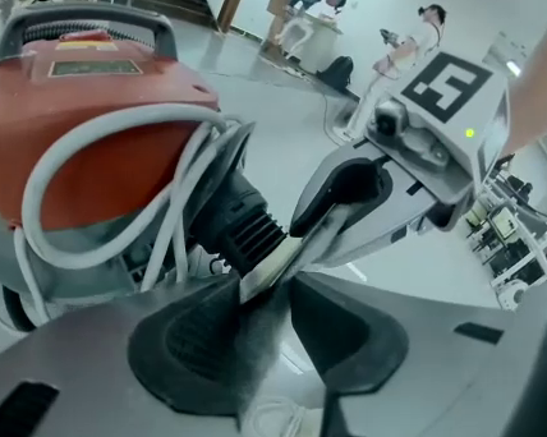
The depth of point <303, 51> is 2.09 m.
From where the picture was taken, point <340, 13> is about 1.81 m away.
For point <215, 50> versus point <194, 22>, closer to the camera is point <215, 50>.
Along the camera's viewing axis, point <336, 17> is 1.87 m out.
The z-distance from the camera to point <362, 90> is 2.30 m.
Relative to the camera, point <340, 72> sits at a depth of 2.15 m.
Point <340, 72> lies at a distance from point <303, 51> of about 0.61 m.
